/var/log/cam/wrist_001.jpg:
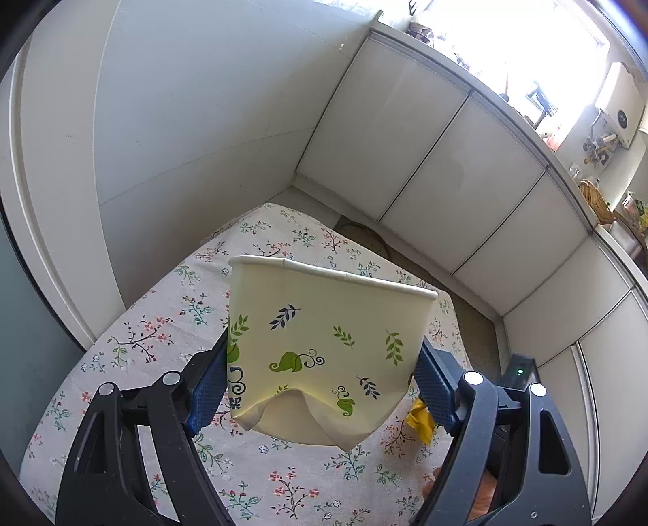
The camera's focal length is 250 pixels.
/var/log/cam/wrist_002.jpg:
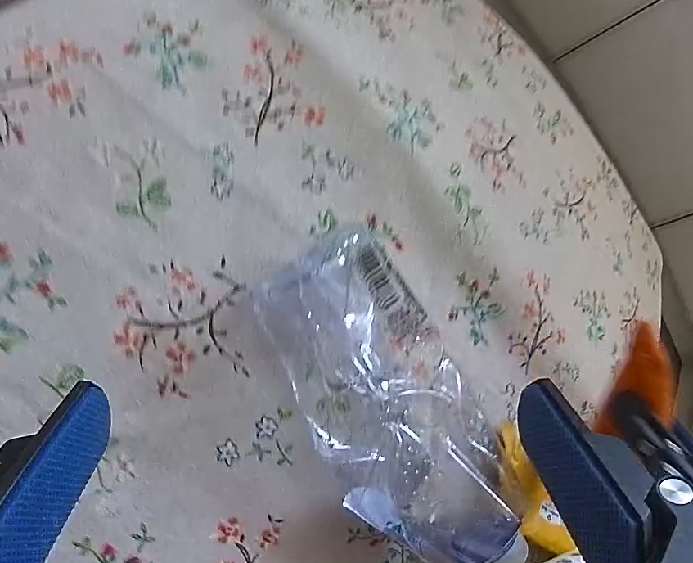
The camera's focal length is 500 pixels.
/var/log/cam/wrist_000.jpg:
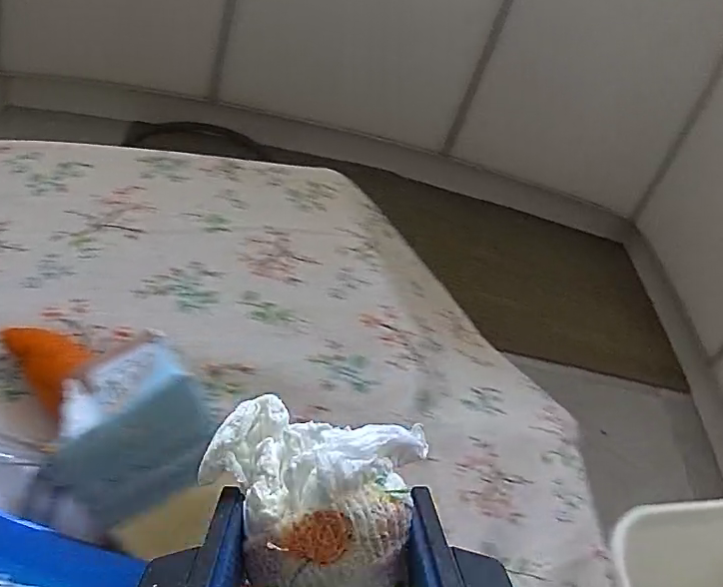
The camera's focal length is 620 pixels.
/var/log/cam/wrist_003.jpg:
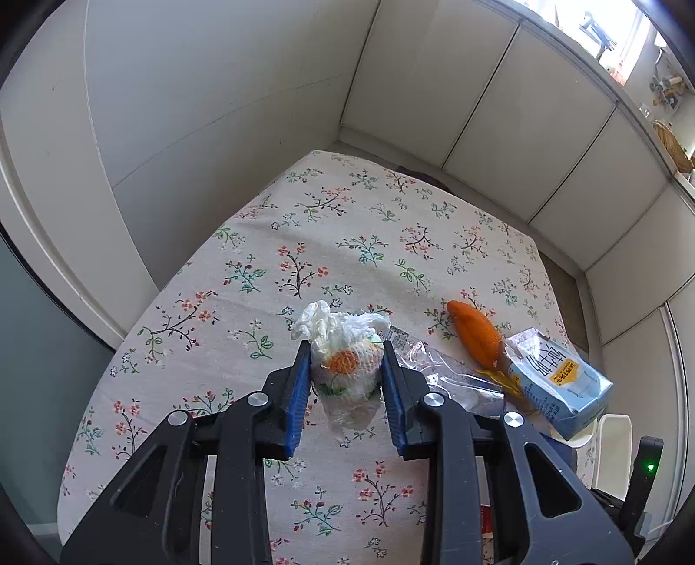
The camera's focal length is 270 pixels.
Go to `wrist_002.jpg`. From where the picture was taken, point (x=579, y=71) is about 31.8 inches away.
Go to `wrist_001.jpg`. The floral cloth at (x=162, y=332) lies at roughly 8.6 inches from the camera.
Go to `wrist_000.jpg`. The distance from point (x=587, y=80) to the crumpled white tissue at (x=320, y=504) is 39.5 inches.
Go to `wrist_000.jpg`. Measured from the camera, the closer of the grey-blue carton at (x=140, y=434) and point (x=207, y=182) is the grey-blue carton at (x=140, y=434).
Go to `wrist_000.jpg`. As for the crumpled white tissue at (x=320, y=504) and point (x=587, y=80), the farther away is point (x=587, y=80).
